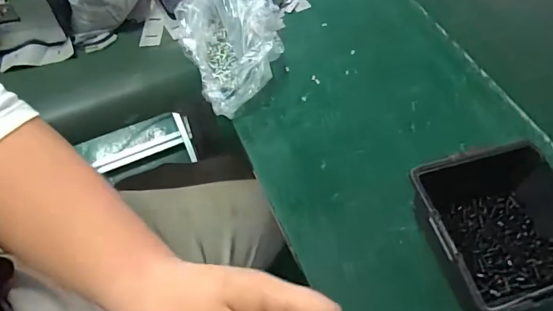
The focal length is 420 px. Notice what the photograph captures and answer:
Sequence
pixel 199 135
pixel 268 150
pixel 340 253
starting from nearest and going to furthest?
1. pixel 340 253
2. pixel 268 150
3. pixel 199 135

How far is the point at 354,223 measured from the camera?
410mm

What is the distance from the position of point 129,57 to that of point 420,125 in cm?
33.9

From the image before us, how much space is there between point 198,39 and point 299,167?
0.631ft

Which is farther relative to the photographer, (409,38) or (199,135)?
(199,135)

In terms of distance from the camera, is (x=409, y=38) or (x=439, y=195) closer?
(x=439, y=195)

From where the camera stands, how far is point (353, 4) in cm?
54.5

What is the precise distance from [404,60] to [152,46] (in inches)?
11.82

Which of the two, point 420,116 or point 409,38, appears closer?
point 420,116

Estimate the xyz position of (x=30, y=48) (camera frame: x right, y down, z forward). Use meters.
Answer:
(-0.303, -0.132, 0.492)

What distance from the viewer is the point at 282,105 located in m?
0.463

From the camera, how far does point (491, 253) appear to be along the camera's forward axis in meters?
0.383

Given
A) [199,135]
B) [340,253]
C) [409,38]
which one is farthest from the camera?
[199,135]

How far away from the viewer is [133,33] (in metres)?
0.510

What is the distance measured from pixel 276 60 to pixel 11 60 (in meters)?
0.328

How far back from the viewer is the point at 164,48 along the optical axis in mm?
495

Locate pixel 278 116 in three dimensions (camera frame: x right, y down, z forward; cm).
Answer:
(0.1, -4.4, 45.8)

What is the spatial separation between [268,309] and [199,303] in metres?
0.038

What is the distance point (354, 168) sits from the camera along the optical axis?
433 mm

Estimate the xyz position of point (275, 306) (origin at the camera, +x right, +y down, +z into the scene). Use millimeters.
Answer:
(-1, 82, 242)

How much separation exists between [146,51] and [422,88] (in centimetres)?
32.2

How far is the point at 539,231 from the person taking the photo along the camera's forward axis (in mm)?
396

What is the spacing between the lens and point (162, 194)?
0.557 meters
